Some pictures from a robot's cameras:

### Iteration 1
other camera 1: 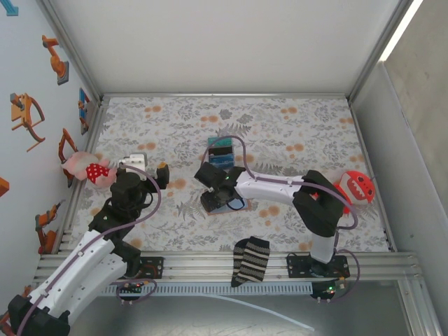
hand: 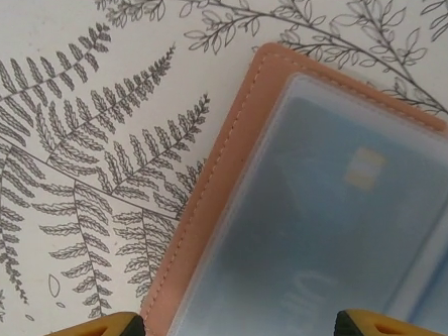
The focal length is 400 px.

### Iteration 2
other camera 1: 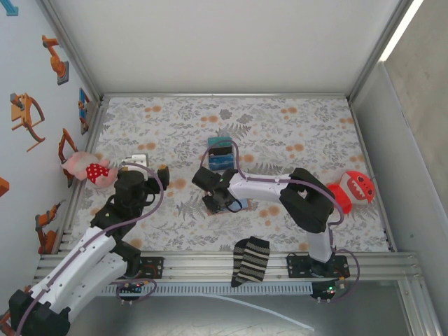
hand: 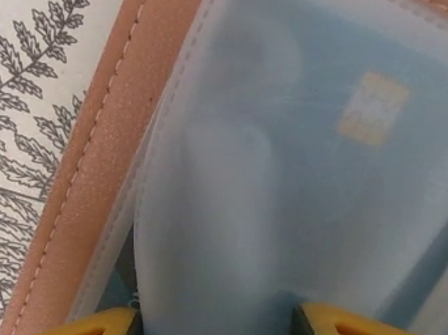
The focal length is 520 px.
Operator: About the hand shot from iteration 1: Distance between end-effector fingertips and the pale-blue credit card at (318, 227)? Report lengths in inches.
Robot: 1.6 in
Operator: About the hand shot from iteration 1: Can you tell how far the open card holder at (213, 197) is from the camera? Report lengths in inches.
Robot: 4.8 in
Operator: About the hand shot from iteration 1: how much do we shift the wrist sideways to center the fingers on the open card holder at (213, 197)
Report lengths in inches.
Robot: 0.3 in to the left
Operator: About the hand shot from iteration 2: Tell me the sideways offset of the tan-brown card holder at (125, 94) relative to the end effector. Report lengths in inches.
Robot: 0.6 in to the left
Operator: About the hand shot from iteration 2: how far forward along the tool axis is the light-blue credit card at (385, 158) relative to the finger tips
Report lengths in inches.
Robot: 0.3 in
